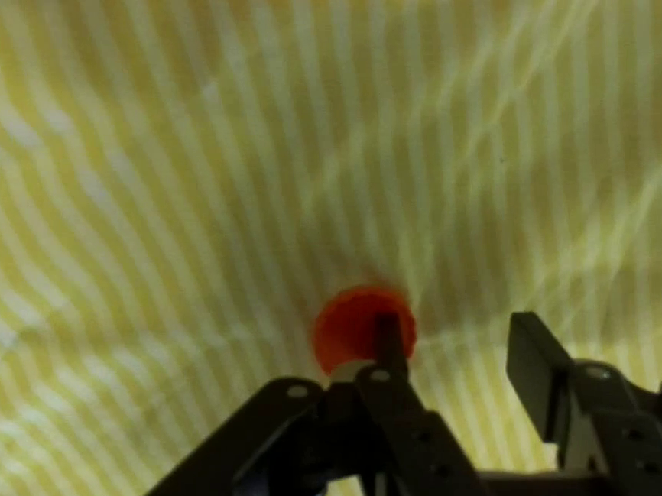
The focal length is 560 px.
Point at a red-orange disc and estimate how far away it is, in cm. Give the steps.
Position in the image: (342, 328)
Edges: (312, 338), (412, 315)
Size in the image = √((412 − 312)² + (338 − 315)²) = 103 px
Actual size ≈ 3.0 cm
Distance from the camera = focal length × actual size / size in the image = 560 × 3.0 / 103 = 16.3 cm
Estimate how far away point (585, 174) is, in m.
0.155
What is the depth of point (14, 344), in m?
0.150
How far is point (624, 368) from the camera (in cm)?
19.0
